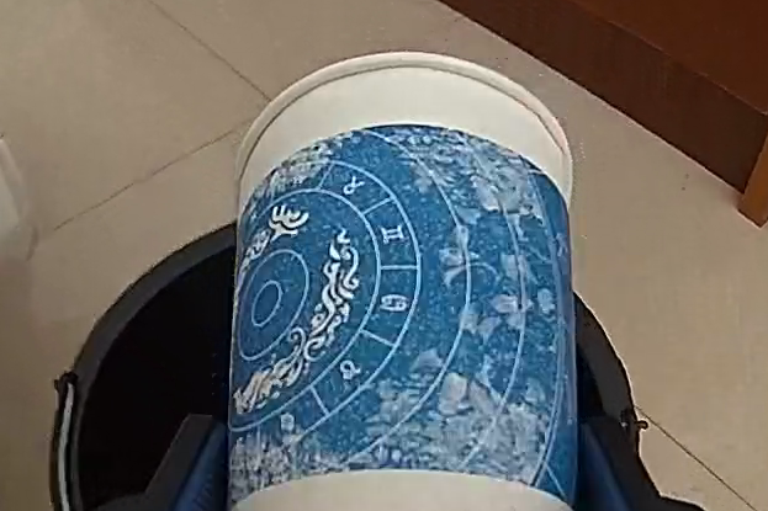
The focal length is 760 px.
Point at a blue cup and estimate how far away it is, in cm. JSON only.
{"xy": [403, 325], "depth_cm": 10.2}
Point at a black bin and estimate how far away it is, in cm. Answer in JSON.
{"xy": [144, 374], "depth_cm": 34.7}
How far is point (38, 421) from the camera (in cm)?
55.5
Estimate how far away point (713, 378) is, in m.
0.574
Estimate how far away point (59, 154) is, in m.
0.771
